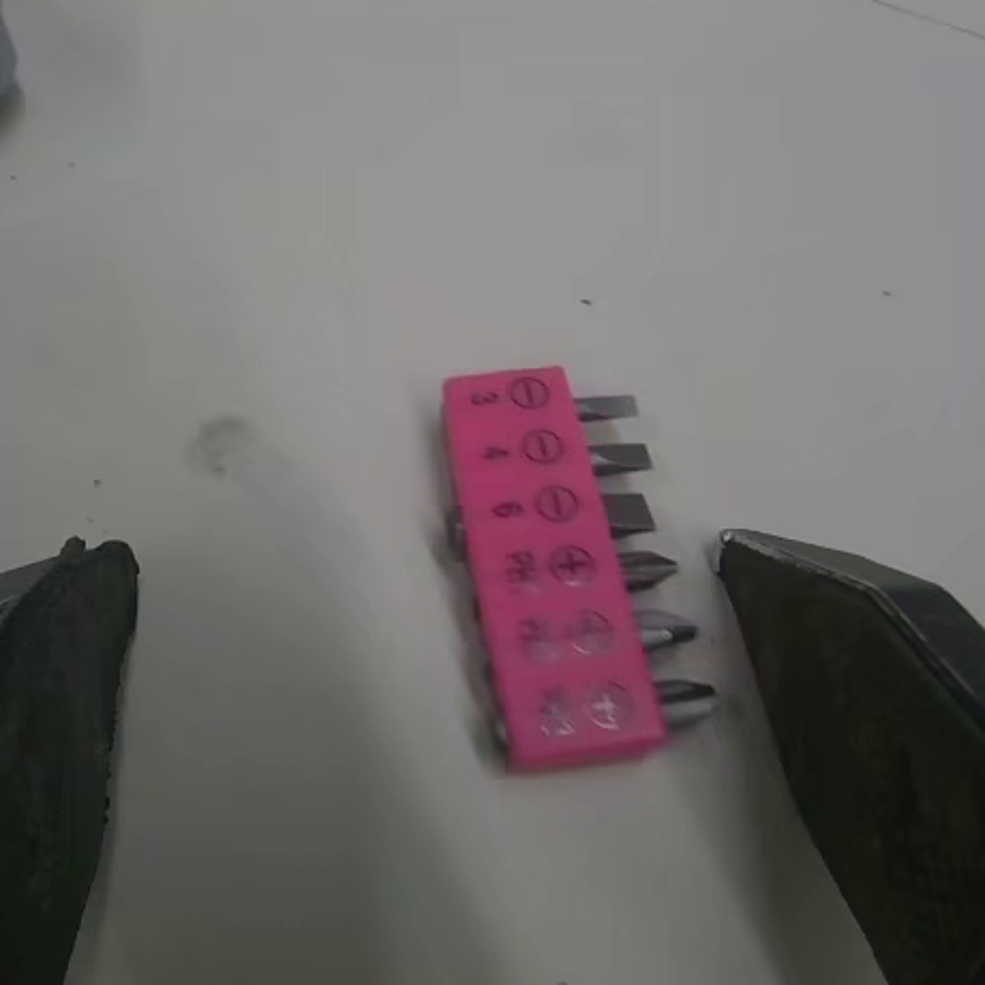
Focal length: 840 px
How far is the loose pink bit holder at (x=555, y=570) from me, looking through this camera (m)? about 0.092m
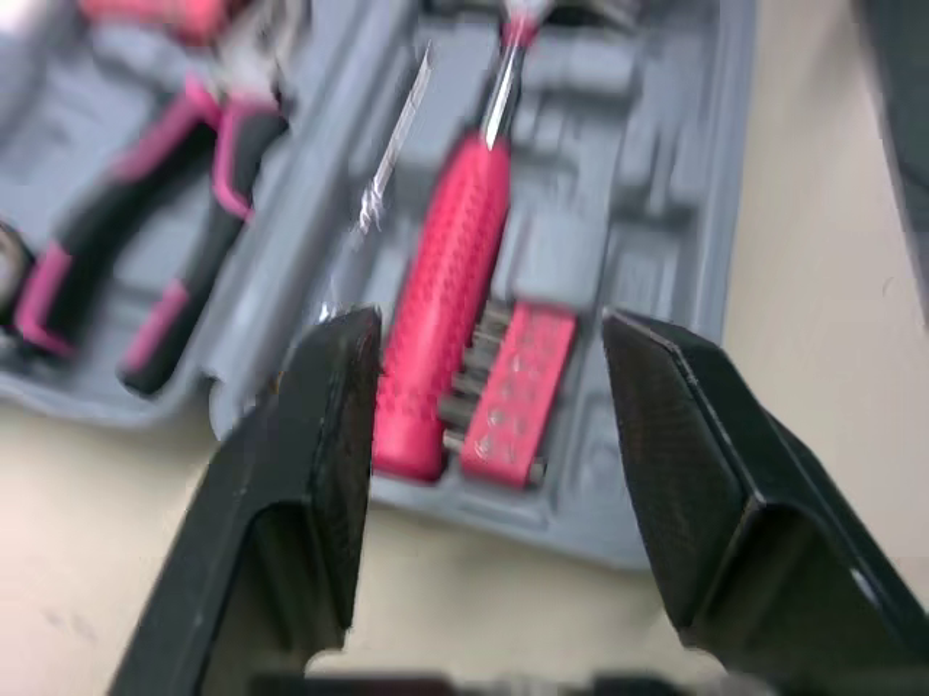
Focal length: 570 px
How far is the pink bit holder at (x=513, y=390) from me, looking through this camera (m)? about 0.147m
